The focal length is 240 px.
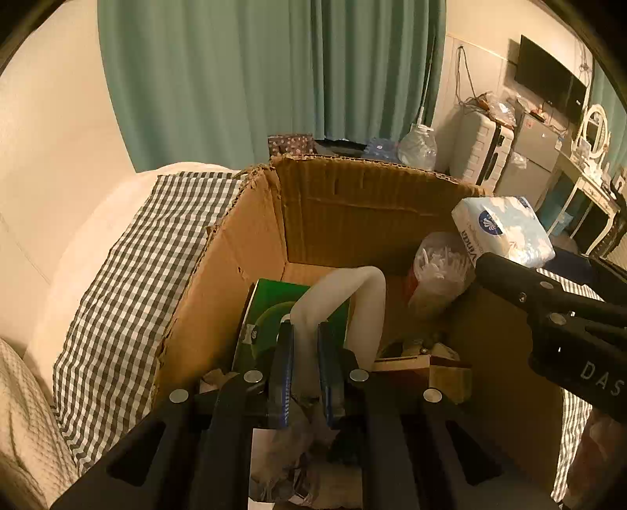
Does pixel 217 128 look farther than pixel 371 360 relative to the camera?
Yes

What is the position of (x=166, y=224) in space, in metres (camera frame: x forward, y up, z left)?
(0.329, 0.069, 0.214)

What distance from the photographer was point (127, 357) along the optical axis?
0.708ft

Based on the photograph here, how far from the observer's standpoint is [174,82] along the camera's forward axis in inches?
18.04

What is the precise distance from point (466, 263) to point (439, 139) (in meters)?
1.763

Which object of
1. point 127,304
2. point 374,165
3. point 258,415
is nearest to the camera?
point 258,415

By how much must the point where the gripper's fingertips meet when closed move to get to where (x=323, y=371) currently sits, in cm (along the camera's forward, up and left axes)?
(-5.1, -0.2, -0.7)

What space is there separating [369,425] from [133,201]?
48.8 cm

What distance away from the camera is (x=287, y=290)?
0.172 metres

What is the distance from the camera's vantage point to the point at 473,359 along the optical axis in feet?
0.558

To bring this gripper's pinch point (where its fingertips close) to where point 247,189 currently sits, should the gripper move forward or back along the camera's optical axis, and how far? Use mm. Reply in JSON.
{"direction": "forward", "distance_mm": 24}

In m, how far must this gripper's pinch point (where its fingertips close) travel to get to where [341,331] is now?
0.023

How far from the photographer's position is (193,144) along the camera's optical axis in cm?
64.6

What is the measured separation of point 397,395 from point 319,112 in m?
1.921

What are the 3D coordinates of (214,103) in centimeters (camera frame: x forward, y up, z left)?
(63.5, 55.6, 29.9)

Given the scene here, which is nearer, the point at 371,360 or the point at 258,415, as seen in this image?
the point at 258,415

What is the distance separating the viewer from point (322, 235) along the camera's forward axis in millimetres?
236

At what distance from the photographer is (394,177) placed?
6.57 inches

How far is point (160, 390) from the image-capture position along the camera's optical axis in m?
0.083

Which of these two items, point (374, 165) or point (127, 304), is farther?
point (127, 304)

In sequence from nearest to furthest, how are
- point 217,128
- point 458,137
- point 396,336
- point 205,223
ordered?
point 396,336, point 205,223, point 217,128, point 458,137

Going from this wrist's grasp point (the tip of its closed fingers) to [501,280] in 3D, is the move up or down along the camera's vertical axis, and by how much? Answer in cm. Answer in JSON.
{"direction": "up", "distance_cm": 2.9}

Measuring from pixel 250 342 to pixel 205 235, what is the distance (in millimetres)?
216

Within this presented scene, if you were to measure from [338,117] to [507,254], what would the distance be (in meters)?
1.892

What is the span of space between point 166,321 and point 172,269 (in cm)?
7.4

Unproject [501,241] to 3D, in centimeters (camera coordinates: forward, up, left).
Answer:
(9.5, 1.4, -10.5)

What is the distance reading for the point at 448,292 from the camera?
0.190m
